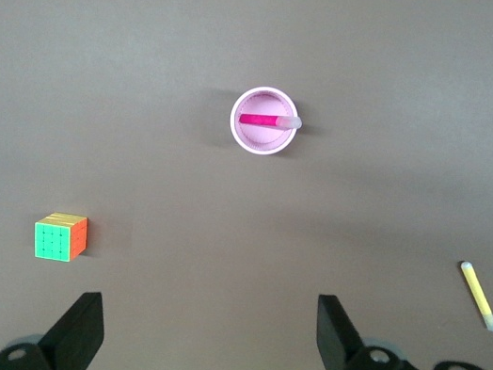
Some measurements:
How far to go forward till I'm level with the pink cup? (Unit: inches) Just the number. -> 16.8
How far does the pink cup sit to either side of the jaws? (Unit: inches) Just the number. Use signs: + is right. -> 2.5
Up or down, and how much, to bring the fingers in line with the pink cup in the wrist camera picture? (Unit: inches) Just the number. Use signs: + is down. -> -3.3
